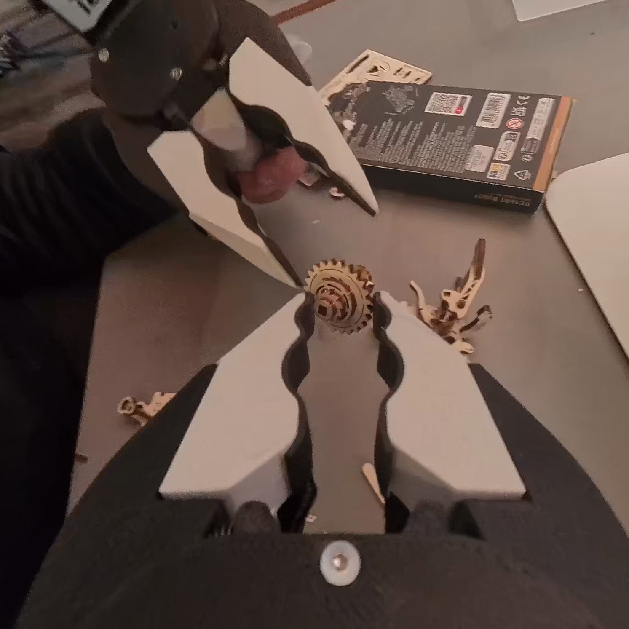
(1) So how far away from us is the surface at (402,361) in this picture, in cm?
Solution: It's roughly 9.2 centimeters from the lens.
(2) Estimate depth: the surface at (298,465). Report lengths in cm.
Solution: Around 7.1 centimeters.
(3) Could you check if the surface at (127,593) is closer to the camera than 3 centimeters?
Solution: no
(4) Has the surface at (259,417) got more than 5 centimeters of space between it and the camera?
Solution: yes
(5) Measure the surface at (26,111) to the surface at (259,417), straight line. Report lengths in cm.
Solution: Just about 301.7 centimeters.
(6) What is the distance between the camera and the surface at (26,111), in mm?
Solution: Roughly 2257 millimeters.
